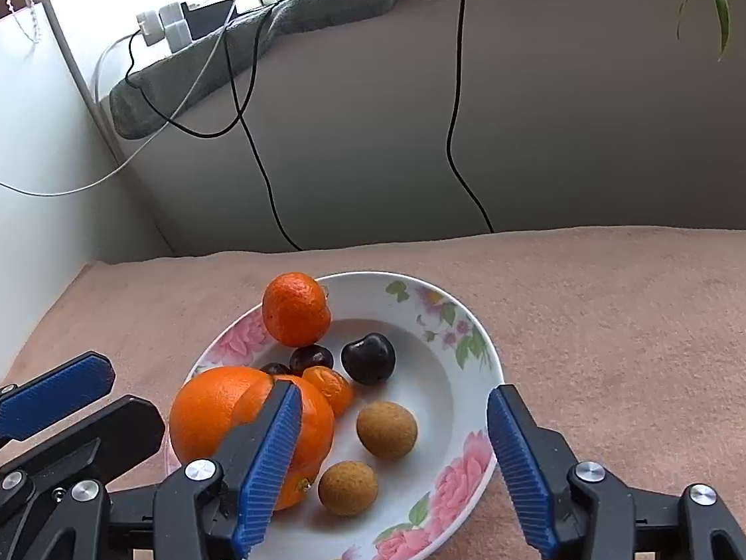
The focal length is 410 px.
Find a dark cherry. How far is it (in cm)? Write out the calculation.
Position in the image: (368, 358)
Opposite edges: (347, 371), (394, 349)
Span in pixels = √((394 − 347)² + (371 − 349)²) = 52 px
Real span ≈ 2.7 cm
Depth = focal length × real span ÷ span in pixels = 410 × 2.7 ÷ 52 = 21.3 cm
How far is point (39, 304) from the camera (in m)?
0.387
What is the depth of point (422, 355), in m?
0.211
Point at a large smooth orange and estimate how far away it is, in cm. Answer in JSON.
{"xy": [202, 412], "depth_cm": 15.4}
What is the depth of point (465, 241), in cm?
29.2
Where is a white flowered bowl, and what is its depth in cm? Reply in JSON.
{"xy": [312, 553], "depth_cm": 14.5}
